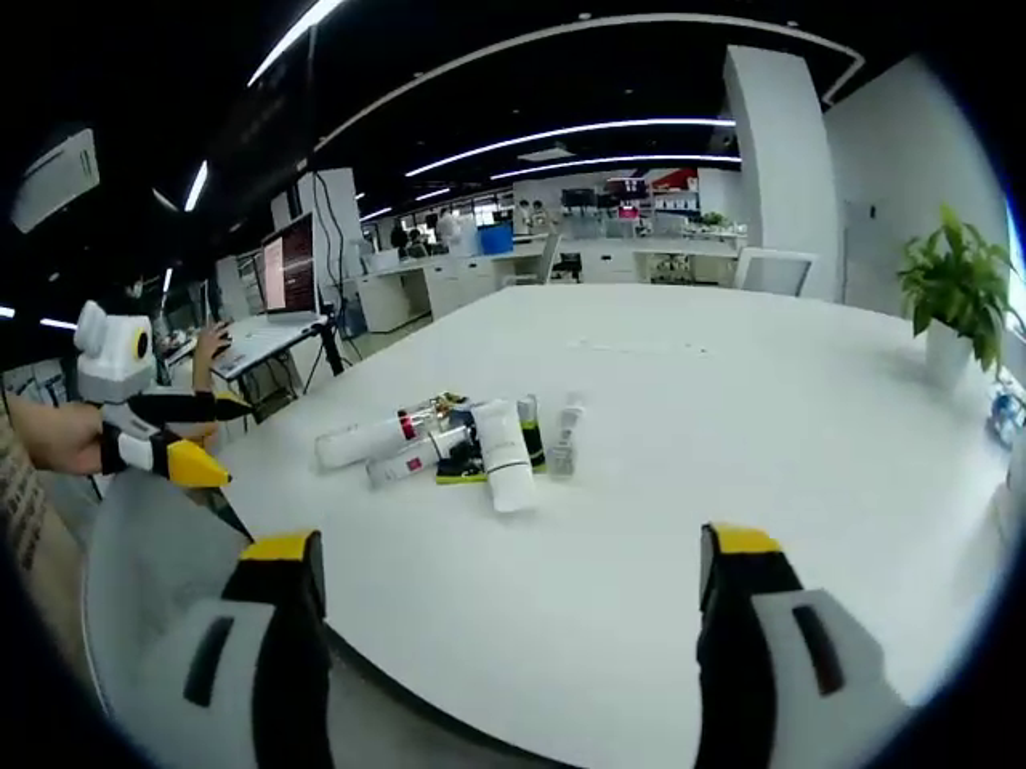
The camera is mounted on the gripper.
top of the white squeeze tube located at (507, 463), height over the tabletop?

1.2 in

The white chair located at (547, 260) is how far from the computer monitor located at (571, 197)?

134.2 in

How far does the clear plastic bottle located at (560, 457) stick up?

1.1 in

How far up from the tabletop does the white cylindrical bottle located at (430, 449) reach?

1.2 in

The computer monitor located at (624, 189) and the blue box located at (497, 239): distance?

105.7 in

